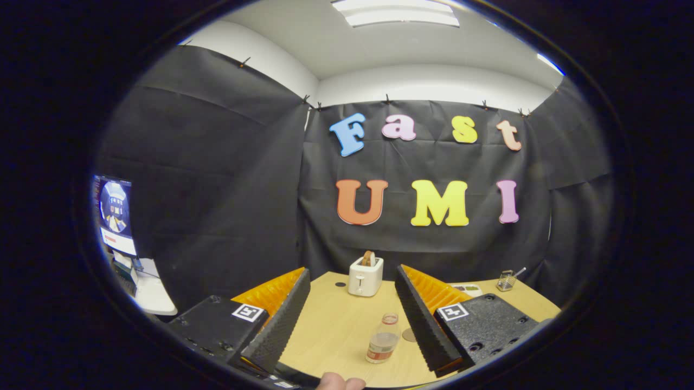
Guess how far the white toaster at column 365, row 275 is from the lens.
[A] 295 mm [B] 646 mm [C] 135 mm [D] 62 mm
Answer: B
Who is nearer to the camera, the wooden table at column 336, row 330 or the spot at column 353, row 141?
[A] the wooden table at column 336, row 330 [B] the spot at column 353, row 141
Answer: A
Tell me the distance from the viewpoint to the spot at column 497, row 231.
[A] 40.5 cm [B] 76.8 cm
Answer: B
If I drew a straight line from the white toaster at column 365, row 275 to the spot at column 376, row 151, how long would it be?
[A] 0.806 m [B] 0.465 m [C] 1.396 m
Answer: A
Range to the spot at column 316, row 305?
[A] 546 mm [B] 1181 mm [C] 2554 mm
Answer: A
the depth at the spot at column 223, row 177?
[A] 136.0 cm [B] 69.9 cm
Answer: B
